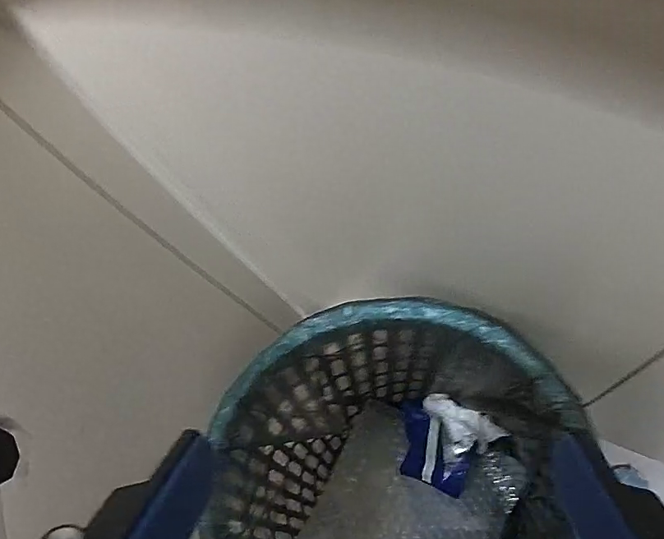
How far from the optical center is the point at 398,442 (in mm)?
441

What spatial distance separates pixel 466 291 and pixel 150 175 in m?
0.292

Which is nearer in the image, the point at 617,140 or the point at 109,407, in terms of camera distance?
the point at 617,140

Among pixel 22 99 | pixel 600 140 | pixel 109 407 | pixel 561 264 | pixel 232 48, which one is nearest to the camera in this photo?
pixel 600 140

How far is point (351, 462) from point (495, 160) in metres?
0.326

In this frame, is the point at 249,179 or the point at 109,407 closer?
the point at 249,179

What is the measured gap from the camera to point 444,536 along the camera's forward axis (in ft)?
1.266

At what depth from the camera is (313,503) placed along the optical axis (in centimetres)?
42.6

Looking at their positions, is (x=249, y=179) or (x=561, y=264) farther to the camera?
(x=249, y=179)

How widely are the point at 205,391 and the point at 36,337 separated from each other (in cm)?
29.5

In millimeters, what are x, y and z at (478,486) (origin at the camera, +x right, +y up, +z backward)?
(131, -198, -418)

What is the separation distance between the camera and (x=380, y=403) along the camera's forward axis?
476mm

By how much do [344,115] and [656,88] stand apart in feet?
0.426

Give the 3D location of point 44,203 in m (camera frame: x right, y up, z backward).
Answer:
(-0.220, 0.053, -0.342)

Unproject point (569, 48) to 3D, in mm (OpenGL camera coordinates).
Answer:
(64, 63, -120)

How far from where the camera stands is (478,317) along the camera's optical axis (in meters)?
0.331

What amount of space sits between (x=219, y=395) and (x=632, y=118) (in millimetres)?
627

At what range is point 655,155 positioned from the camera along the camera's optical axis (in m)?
0.135

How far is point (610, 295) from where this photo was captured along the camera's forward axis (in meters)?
0.236

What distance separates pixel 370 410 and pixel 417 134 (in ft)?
1.071

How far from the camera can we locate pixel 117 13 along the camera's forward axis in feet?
0.683

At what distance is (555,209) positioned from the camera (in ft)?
0.641

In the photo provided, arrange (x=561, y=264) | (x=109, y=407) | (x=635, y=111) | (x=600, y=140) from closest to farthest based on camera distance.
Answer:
(x=635, y=111) → (x=600, y=140) → (x=561, y=264) → (x=109, y=407)
